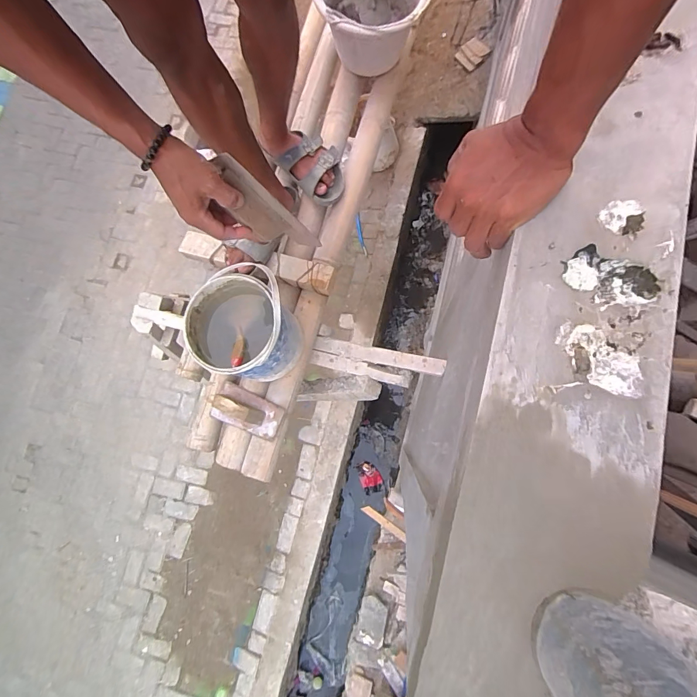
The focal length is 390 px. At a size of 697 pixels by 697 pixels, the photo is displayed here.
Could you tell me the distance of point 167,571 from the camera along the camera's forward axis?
1988mm

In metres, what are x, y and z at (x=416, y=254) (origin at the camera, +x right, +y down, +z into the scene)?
(0.445, -0.613, 2.521)

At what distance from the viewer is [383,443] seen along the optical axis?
2.340 m

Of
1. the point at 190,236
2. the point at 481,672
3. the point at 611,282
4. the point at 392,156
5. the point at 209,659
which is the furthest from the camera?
the point at 392,156

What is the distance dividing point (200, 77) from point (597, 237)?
1.912ft

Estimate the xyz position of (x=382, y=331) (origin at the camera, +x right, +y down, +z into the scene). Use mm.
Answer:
(213, -106, 2447)

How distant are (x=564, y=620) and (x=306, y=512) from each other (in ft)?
6.345

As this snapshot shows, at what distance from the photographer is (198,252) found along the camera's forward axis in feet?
2.851

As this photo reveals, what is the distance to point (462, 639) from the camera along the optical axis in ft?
0.912

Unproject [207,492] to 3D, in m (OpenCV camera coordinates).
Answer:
(-0.763, 0.776, 2.087)

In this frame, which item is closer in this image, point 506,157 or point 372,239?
point 506,157

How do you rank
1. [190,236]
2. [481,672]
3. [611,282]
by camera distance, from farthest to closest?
[190,236]
[611,282]
[481,672]

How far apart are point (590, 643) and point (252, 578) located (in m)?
2.143

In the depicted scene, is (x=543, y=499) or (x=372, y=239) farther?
(x=372, y=239)

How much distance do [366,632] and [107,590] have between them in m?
1.314

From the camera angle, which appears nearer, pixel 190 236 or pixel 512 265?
pixel 512 265

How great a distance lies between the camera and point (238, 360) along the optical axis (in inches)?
26.67

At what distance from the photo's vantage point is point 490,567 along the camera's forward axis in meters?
0.284

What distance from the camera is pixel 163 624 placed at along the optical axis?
1.939 metres

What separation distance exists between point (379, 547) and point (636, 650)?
1.857 m

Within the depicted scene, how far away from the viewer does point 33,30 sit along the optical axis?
33.5 cm

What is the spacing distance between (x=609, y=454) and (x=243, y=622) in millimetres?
2220

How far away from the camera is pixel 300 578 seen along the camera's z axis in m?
1.931
